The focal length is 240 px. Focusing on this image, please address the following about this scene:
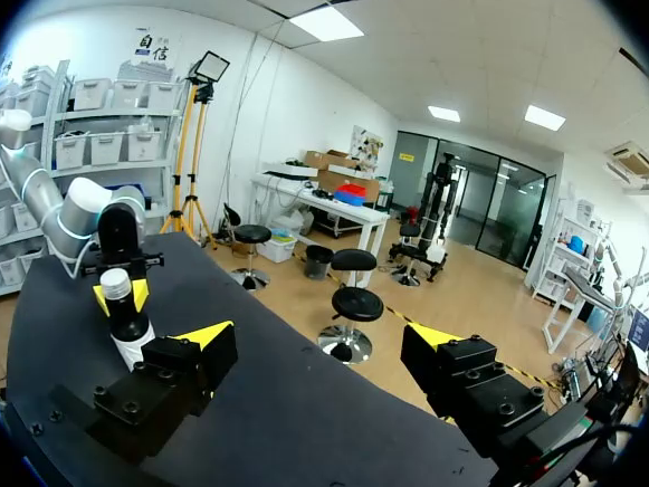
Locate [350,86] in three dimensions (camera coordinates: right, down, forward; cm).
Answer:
(43.9, -264.2, 331.6)

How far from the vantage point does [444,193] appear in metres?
2.69

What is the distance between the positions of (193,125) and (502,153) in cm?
532.6

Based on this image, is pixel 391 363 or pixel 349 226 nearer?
pixel 391 363

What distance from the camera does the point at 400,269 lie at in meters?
2.74

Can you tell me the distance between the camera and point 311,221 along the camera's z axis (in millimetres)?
3215

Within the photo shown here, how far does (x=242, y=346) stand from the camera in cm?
38.9

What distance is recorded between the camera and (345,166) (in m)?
3.35

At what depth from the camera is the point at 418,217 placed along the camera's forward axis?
292.1 centimetres

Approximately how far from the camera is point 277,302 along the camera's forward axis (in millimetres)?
1788

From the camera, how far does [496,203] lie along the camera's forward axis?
154.26 inches

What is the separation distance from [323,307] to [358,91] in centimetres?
365.9

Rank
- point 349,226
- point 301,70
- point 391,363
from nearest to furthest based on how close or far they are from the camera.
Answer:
1. point 391,363
2. point 301,70
3. point 349,226

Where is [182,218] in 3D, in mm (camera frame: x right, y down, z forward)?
(-1208, -219, 1743)

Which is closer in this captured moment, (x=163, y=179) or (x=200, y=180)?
(x=163, y=179)

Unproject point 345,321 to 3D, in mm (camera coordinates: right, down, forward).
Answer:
(160, 582, 1700)

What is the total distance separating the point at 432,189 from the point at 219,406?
3.12 meters

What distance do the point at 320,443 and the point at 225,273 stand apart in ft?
1.65

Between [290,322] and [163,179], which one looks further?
[163,179]

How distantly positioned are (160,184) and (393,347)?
2466mm

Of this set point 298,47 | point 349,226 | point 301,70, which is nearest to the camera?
point 298,47

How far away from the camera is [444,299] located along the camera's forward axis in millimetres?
2226

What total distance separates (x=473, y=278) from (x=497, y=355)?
1665 mm
